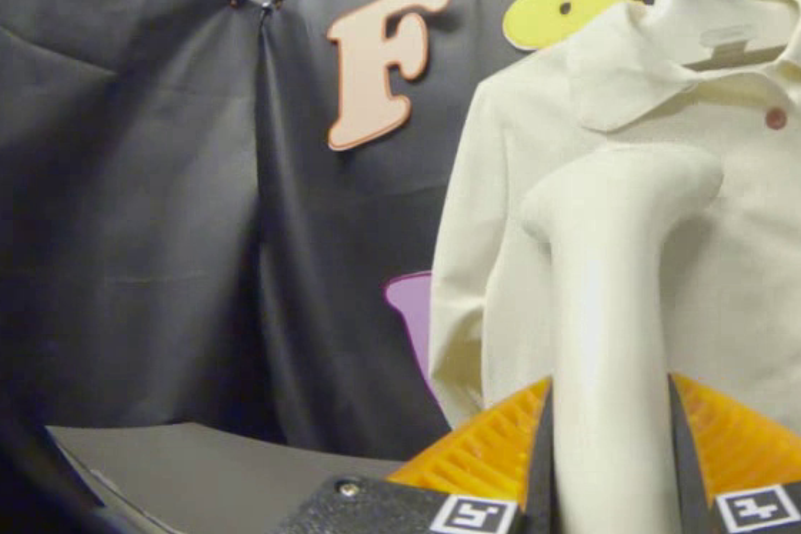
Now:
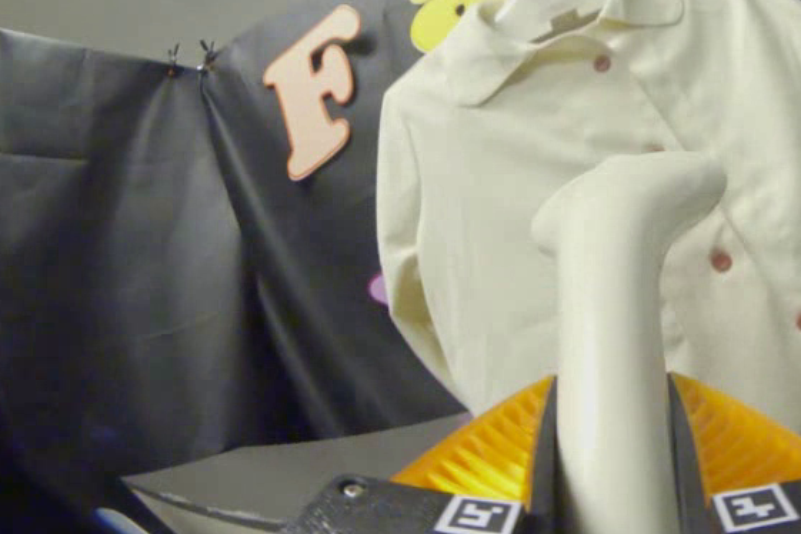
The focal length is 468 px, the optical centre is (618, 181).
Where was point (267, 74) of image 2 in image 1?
[334, 28]
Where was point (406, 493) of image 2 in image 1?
on the gripper
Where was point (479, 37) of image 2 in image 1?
[625, 46]
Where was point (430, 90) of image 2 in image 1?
[544, 97]
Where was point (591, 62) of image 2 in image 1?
[763, 112]
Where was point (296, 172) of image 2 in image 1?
[337, 141]
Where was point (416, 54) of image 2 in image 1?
[510, 47]
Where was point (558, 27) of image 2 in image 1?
[721, 58]
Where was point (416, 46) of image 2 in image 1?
[507, 37]
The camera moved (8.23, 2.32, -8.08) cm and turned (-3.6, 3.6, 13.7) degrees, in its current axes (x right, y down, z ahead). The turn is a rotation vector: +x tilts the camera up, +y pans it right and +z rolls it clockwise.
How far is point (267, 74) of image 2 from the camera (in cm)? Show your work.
Match in image 1: (334, 28)
Lens distortion: too large to triangulate
Estimated depth ≈ 75.6 cm
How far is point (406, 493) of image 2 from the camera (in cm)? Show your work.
Match in image 1: it moves with the camera, so can't triangulate
Estimated depth ≈ 6.1 cm
